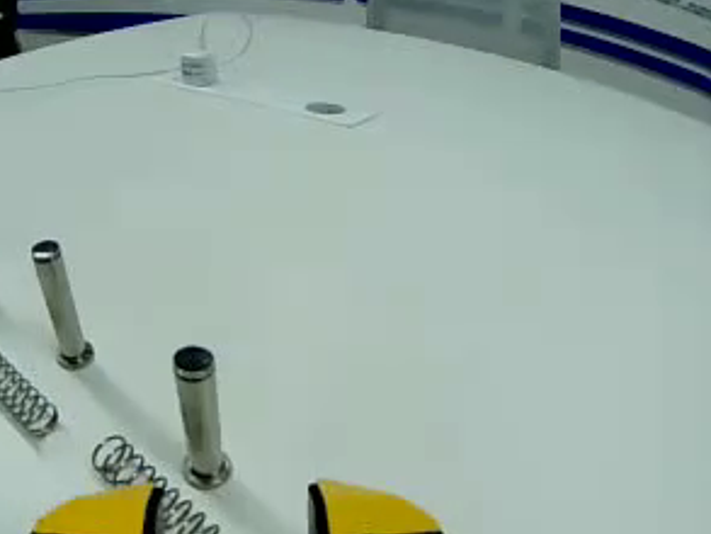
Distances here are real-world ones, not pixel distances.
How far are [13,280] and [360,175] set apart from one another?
9.83 inches

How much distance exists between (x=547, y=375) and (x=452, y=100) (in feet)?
1.432

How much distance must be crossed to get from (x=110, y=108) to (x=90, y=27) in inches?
135.14

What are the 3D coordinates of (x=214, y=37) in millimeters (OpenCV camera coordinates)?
(-245, -425, 848)

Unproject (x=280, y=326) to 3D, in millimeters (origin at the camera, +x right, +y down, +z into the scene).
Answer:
(-34, 27, 233)

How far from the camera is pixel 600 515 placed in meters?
0.163

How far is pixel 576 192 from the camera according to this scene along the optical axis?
401 millimetres

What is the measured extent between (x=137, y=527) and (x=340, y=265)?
202mm

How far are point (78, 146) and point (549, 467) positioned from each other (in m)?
0.419

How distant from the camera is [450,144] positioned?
0.455 m

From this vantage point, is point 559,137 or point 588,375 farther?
point 559,137

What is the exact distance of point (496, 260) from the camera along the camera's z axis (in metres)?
0.299

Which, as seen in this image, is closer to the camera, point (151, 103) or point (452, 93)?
point (151, 103)

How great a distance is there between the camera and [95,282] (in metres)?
0.240

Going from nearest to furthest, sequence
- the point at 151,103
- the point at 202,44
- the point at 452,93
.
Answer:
the point at 151,103 → the point at 452,93 → the point at 202,44

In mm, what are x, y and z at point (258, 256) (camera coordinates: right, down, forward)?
(-53, -6, 277)

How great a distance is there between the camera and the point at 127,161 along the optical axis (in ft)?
1.203

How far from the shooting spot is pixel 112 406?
0.179 meters

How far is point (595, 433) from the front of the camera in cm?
19.7

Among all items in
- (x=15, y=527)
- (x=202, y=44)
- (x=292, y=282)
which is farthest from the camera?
(x=202, y=44)

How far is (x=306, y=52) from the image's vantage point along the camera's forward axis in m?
0.754

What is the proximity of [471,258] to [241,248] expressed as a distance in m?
0.135

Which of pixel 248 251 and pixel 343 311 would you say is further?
pixel 248 251
